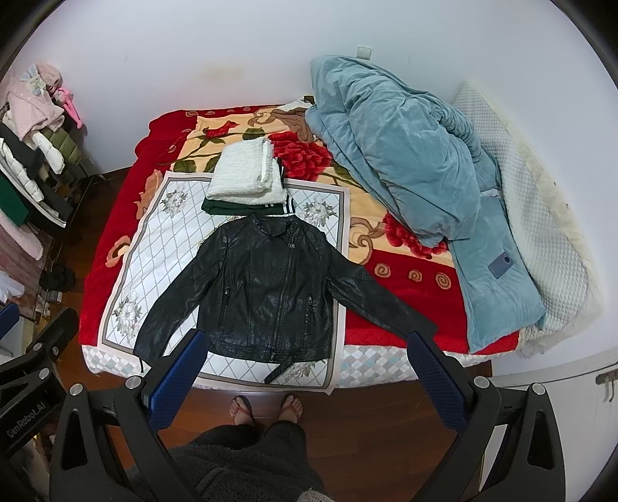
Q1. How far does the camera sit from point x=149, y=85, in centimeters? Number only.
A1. 91.3

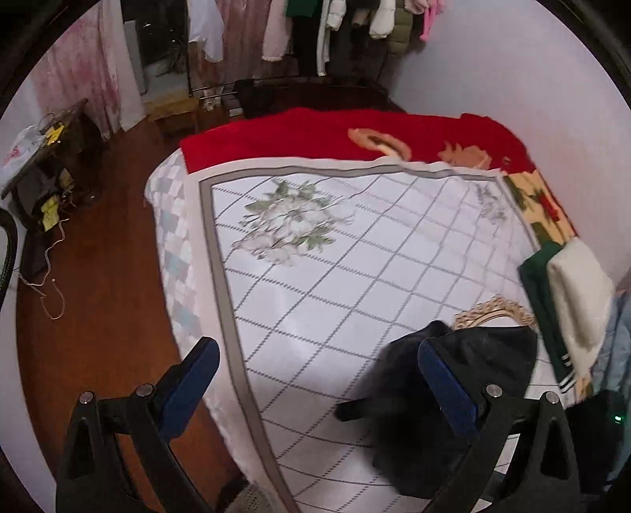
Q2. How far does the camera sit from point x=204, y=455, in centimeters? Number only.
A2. 52.1

